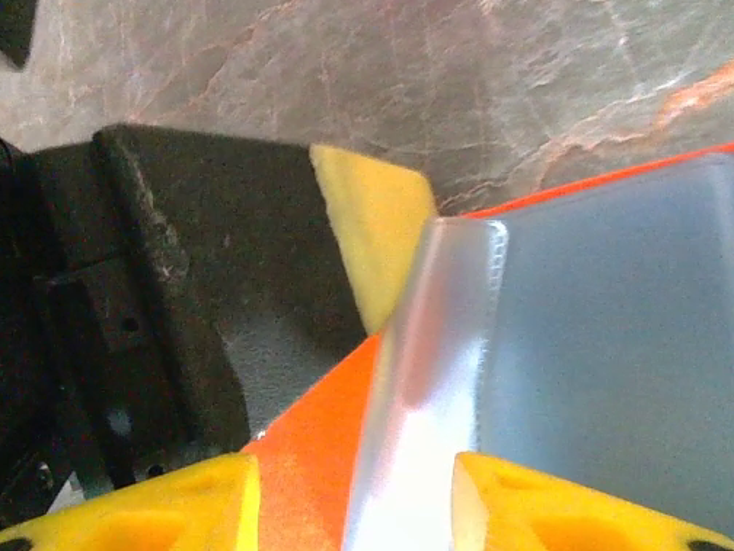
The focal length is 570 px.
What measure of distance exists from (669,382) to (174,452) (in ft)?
0.280

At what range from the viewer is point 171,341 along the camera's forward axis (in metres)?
0.091

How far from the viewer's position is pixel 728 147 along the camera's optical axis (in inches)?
4.00

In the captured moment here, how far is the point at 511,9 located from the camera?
12.8 cm

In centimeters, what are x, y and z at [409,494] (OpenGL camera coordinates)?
(0.9, -4.9, -12.7)

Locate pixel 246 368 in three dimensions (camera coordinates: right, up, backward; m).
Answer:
(-0.020, -0.015, -0.094)

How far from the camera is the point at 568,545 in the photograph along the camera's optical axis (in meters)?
0.073

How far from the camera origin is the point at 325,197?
9.8 centimetres

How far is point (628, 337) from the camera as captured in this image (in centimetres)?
10.3

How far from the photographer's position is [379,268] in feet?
0.335

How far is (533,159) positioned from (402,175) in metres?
0.030

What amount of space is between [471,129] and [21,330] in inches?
3.93

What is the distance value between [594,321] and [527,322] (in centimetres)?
1.3

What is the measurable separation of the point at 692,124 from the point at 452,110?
0.169 ft

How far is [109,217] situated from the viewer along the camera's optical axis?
0.304ft

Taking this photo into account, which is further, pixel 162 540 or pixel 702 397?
pixel 702 397

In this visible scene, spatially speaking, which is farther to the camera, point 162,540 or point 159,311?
point 159,311

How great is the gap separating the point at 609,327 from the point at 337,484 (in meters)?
0.079

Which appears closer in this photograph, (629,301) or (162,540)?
(162,540)

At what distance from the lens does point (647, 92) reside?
0.110 metres

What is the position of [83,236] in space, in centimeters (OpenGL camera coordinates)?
(-4.6, 0.6, -9.1)
